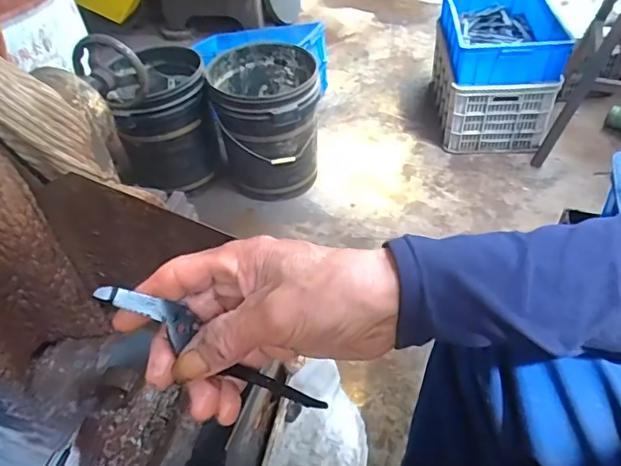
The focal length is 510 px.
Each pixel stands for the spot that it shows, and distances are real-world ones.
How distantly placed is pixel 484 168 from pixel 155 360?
183.4 cm

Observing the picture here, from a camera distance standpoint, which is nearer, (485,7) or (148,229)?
(148,229)

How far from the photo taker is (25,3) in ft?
5.152

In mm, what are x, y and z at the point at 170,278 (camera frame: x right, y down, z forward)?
(-78, 25, 285)

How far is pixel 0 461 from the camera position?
418 mm

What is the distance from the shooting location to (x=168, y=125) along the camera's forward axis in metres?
1.690

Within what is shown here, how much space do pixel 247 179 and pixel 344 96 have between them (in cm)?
80.9

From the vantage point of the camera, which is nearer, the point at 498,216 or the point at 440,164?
the point at 498,216

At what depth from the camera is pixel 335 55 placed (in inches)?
103.90

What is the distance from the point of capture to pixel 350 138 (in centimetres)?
221.1

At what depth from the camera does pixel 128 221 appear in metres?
0.483

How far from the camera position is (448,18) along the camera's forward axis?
194.6 centimetres

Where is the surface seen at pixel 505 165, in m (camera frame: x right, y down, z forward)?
(0.735, -0.256, 1.933)

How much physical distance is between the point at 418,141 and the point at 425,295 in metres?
1.948

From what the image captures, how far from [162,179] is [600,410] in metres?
1.814

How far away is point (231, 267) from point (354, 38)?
274.5 cm

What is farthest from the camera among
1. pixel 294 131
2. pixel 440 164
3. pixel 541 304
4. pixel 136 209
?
pixel 440 164

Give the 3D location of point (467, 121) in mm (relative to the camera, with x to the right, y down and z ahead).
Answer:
(583, -414, 1908)

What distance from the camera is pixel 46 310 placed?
1.859 ft

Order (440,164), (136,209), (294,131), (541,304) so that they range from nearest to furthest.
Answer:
(541,304), (136,209), (294,131), (440,164)

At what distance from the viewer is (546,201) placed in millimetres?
1798

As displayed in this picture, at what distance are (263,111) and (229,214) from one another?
52.7 centimetres

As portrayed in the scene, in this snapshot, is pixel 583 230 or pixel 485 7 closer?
pixel 583 230
